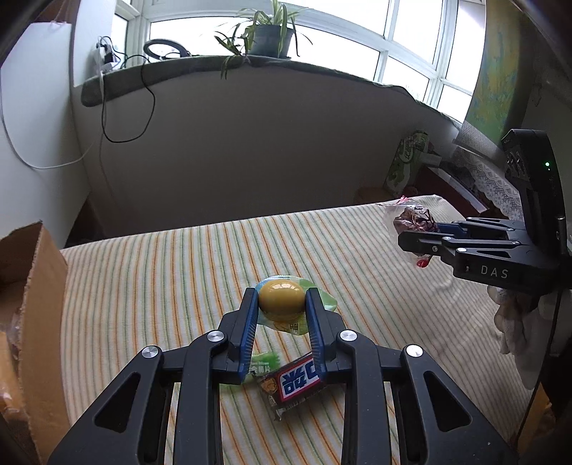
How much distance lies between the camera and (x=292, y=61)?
435mm

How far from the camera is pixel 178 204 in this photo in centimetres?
60.0

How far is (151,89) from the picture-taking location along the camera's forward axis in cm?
36.5

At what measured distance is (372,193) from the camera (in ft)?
2.863

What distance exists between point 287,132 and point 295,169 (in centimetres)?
13.0

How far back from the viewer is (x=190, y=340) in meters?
0.142

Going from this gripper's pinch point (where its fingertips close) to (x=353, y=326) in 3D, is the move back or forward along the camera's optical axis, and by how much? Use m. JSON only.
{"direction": "forward", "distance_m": 0.040}

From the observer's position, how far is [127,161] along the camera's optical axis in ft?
1.476

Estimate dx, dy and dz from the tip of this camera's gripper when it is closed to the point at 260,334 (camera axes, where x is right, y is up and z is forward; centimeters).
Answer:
(-1.6, -4.0, 2.6)

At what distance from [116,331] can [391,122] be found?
2.967 ft

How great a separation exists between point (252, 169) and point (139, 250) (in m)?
0.476

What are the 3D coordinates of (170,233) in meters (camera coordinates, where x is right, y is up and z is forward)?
(-0.120, 0.005, 0.217)

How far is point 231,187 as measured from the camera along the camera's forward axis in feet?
2.070

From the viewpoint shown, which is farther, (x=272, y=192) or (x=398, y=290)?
(x=272, y=192)

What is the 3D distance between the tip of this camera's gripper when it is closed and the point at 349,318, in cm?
8.3

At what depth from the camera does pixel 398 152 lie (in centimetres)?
76.7

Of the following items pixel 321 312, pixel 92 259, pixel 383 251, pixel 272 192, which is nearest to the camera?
pixel 321 312

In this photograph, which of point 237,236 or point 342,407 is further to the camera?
point 237,236

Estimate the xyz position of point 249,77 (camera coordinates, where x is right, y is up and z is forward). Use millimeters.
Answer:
(-79, 392, 432)

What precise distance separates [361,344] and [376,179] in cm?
90.9

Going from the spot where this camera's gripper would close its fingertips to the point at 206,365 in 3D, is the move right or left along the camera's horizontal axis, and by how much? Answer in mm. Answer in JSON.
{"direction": "left", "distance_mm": 24}

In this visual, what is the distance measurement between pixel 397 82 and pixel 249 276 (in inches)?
75.42

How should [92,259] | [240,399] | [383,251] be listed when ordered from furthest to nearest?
[383,251], [92,259], [240,399]

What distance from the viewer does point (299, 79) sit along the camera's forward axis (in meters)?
0.474

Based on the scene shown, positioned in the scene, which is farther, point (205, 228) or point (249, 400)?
point (205, 228)

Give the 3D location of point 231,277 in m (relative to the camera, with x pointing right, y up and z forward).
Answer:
(-0.044, -0.036, 0.190)

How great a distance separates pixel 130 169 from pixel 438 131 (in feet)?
4.002
